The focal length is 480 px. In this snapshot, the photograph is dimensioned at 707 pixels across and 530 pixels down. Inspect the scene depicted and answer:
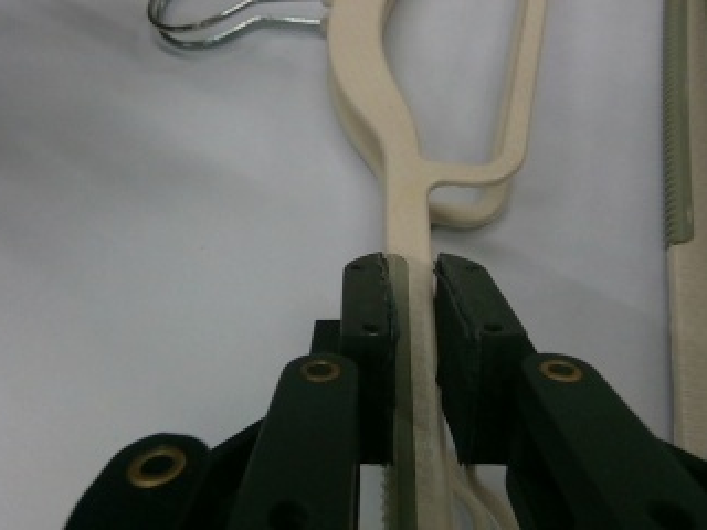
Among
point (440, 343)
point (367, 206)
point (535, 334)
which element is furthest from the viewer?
point (367, 206)

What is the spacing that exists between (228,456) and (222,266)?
96mm

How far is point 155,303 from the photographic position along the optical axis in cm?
14.9

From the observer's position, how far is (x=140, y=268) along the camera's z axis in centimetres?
15.6

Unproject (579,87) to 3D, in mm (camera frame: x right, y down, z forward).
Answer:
(74, -58, 153)

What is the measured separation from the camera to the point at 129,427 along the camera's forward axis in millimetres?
135

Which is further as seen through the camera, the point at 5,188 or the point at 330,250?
the point at 5,188

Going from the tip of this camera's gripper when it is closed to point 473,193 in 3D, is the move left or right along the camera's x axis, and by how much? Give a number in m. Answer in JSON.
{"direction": "right", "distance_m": 0.021}

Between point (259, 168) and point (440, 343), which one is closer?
point (440, 343)

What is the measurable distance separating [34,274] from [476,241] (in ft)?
0.472

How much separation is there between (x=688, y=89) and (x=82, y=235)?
0.633ft

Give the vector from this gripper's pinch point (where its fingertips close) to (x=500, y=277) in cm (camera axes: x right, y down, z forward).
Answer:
(2.9, -0.3, 2.0)

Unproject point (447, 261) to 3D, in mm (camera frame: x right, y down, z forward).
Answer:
(18, -1, 93)

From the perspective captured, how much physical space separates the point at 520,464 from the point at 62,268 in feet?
0.507

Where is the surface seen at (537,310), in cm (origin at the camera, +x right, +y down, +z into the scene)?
(4.9, 1.2, 12.7)

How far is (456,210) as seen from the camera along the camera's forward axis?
125 mm

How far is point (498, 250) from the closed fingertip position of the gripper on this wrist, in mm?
35

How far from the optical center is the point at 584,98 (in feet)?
0.495

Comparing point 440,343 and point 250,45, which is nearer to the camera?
point 440,343

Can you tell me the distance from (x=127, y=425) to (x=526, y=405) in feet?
0.378

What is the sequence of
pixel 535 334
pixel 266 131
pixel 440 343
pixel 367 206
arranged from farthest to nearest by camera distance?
pixel 266 131 > pixel 367 206 > pixel 535 334 > pixel 440 343

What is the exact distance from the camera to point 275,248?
0.491 ft

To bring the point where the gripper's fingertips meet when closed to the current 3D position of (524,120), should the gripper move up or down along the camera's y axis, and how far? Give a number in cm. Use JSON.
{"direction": "up", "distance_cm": 4.6}

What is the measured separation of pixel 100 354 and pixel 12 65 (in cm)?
14.9

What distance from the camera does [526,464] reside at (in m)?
0.066

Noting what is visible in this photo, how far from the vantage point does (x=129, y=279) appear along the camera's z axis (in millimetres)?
155

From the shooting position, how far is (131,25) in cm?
20.7
